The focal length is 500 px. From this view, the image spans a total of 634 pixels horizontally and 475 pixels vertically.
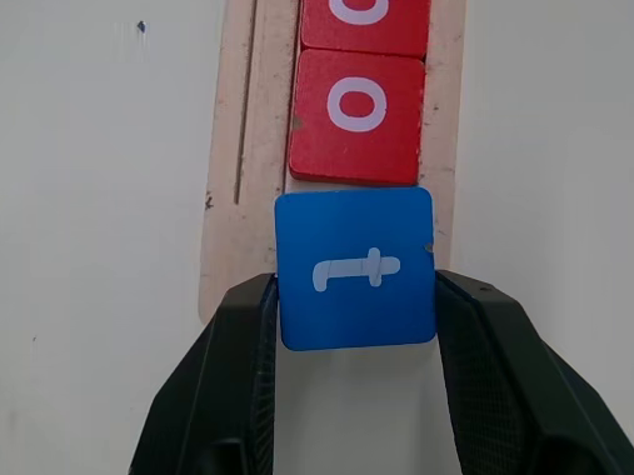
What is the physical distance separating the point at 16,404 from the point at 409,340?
0.336 ft

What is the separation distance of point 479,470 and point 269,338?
0.126 ft

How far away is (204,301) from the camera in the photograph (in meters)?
0.115

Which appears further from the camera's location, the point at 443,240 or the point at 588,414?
the point at 443,240

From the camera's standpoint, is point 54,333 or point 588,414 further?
point 54,333

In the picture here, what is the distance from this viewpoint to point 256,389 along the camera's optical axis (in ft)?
0.215

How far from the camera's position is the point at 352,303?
0.092 meters

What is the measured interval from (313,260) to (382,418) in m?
0.044

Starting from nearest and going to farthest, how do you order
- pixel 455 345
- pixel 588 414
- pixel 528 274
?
pixel 588 414 < pixel 455 345 < pixel 528 274

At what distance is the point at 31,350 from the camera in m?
0.124

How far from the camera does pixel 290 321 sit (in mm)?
92

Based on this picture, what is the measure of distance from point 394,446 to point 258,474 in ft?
0.186

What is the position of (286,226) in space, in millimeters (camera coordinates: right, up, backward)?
(-6, 2, -93)

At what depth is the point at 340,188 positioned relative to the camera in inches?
4.47

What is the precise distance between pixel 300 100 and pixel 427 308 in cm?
5.3

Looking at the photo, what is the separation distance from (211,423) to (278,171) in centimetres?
6.7

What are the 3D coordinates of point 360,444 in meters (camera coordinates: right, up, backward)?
(0.010, -0.047, -0.110)

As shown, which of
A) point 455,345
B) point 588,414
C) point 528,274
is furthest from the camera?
point 528,274

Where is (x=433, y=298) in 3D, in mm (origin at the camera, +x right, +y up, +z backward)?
(22, -11, -93)

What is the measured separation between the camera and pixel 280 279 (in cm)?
9.2

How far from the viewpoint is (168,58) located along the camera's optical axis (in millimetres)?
127

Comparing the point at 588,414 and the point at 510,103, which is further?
the point at 510,103

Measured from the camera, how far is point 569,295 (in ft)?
0.404
